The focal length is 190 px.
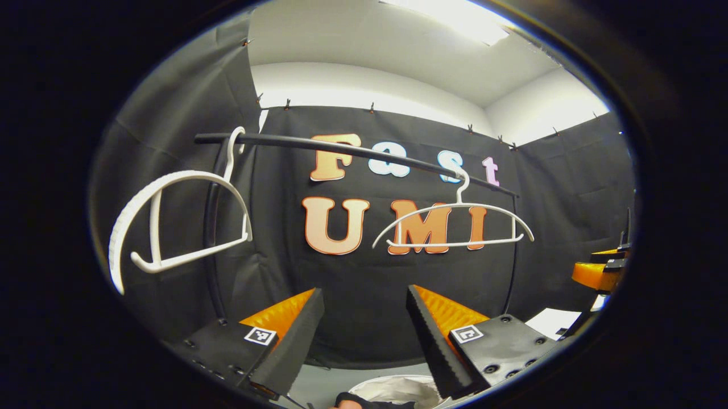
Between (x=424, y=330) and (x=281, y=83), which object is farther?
(x=281, y=83)

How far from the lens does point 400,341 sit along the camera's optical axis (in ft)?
2.48

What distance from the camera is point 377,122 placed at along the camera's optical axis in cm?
102.1

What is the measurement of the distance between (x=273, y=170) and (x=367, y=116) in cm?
67.9

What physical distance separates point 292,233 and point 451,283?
90.9cm

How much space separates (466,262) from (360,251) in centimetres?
59.9

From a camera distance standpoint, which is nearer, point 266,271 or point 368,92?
point 266,271

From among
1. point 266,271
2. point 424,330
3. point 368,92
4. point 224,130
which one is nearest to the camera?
point 424,330

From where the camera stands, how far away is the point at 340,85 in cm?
120.3

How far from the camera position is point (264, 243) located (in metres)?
0.80

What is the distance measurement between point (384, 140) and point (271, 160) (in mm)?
664

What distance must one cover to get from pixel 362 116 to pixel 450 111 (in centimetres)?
117.6

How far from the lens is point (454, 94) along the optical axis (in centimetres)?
167.3

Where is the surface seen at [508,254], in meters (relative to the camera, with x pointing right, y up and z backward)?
(0.947, -0.348, -0.870)

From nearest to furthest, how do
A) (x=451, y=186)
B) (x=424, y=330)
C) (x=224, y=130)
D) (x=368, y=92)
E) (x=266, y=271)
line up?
(x=424, y=330) < (x=224, y=130) < (x=266, y=271) < (x=451, y=186) < (x=368, y=92)

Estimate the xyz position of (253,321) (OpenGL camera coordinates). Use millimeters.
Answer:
(-67, -80, -74)

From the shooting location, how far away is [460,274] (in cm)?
84.9

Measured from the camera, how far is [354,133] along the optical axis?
3.247 ft

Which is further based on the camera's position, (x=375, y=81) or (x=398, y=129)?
(x=375, y=81)

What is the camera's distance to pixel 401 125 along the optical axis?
1.03 m

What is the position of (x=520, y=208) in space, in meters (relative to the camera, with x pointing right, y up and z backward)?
(0.943, -0.011, -0.796)

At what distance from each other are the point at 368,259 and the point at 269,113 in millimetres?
1187

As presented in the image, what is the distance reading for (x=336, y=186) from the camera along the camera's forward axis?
91.3 cm
